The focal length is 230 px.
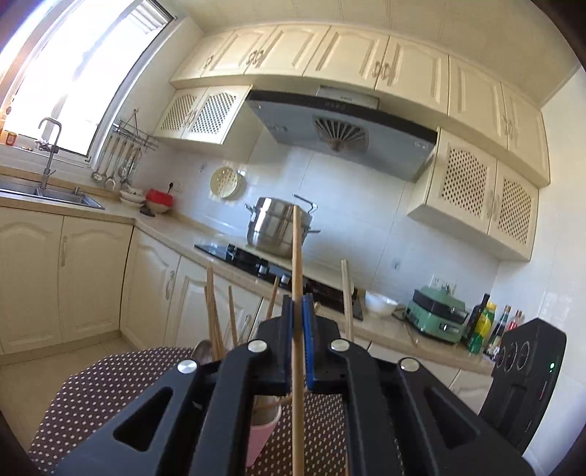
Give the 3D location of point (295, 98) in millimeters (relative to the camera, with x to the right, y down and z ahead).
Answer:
(0, -655, 854)

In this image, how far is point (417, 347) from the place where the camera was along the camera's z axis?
0.632 meters

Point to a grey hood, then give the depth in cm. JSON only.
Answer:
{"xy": [340, 128], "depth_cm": 98.9}

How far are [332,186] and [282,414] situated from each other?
1213 mm

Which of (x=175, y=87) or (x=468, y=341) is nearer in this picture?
(x=468, y=341)

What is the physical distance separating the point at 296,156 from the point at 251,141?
0.331m

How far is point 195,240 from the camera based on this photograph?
3.454ft

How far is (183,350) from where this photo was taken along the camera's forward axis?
0.378 meters

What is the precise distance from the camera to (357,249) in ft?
4.107

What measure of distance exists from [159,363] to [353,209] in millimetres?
1195

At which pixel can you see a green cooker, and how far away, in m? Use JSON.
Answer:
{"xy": [437, 315], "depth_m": 0.743}

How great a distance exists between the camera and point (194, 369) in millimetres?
62

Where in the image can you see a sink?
[54,194]

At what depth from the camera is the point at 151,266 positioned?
92.1 centimetres

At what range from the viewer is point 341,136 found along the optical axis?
1.040m

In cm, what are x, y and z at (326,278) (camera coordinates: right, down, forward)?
(13.3, 14.2, 94.2)

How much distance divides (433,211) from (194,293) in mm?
1119

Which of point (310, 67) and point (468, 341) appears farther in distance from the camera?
point (310, 67)

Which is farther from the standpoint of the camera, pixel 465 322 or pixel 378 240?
pixel 378 240

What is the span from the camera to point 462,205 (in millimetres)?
834
